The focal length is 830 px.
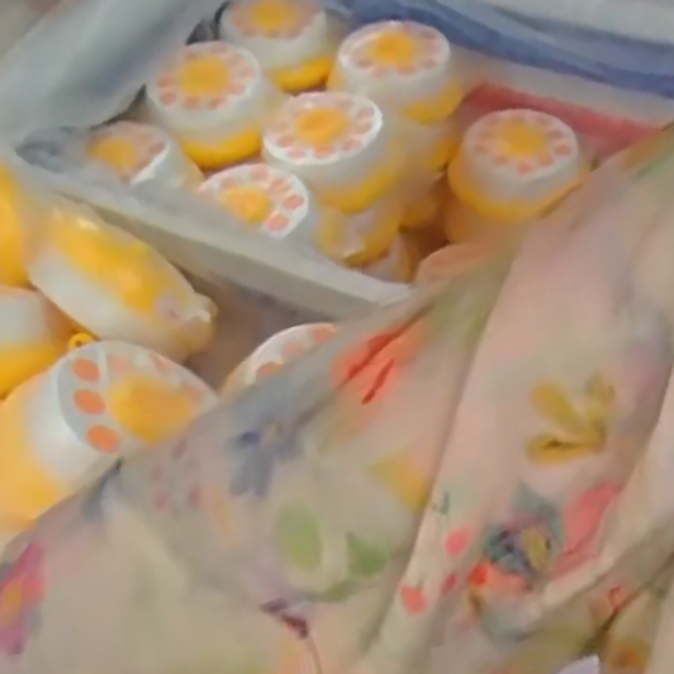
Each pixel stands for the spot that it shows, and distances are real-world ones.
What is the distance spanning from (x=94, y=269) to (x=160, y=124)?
353mm

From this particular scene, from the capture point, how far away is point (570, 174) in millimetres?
1116

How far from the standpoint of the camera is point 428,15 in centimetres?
113.7

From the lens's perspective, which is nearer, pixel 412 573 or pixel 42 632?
pixel 412 573

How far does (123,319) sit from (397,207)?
0.464 metres

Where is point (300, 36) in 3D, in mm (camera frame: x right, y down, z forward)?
(-49, -405, 1126)

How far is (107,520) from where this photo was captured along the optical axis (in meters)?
0.296

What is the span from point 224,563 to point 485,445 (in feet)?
0.348

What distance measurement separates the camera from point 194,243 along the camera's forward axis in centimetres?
75.9

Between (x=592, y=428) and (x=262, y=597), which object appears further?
(x=262, y=597)

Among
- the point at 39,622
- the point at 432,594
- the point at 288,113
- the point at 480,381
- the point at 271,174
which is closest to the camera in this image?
the point at 480,381

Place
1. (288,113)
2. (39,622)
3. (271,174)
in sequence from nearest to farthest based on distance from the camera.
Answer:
(39,622)
(271,174)
(288,113)

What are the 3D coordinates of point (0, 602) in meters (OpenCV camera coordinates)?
(-0.126, 0.099, 0.307)

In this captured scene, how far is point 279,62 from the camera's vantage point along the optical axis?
1.099m

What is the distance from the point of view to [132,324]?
69.2cm

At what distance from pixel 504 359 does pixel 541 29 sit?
3.227 ft

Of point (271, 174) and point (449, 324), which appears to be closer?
point (449, 324)

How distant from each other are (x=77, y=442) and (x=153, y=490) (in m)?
0.263

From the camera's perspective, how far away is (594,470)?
0.249 meters

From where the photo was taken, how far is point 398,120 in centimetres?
104.3

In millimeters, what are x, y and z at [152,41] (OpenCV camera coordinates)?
(-222, -356, 999)

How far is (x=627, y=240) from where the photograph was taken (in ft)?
0.724

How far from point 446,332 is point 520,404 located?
40 millimetres
